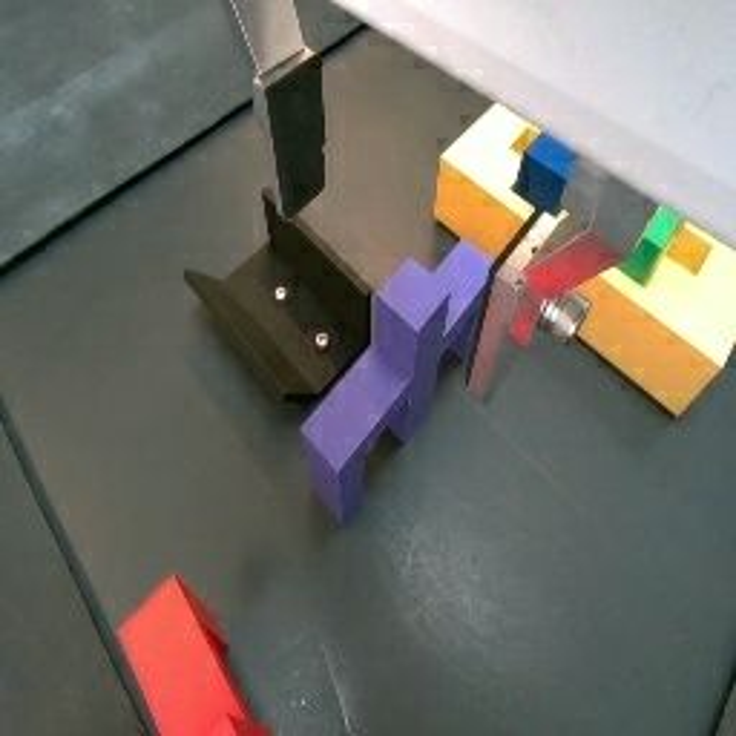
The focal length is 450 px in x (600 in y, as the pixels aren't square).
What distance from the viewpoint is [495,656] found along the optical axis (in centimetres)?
26.4

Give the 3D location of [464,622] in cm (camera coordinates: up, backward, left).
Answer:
(-11.7, -27.2, -6.4)

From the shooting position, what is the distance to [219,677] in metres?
0.200

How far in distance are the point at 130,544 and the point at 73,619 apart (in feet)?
0.142

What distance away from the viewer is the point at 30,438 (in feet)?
1.061

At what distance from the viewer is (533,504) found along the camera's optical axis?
0.993ft

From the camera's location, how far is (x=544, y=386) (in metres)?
0.341

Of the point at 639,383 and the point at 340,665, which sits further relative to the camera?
the point at 639,383

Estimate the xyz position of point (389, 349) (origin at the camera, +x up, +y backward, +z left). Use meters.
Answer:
(0.008, -0.267, -0.018)

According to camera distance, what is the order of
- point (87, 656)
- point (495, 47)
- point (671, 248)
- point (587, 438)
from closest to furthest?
point (495, 47) < point (87, 656) < point (587, 438) < point (671, 248)

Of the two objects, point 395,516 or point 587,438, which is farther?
point 587,438

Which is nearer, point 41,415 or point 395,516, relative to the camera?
point 395,516

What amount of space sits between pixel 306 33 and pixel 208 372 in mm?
346

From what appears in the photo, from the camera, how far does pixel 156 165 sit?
0.451m

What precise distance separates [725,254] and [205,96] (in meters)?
0.476

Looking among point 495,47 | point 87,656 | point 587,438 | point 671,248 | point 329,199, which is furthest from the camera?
point 329,199

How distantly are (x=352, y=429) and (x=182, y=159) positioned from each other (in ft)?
1.073

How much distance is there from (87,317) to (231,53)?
0.859 feet

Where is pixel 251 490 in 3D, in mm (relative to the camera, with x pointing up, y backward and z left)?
(-63, -307, 74)

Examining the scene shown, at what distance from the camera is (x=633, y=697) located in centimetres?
25.5

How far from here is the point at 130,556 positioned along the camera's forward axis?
0.289 m

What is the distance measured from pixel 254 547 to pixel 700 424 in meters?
0.326

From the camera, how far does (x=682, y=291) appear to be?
309 millimetres
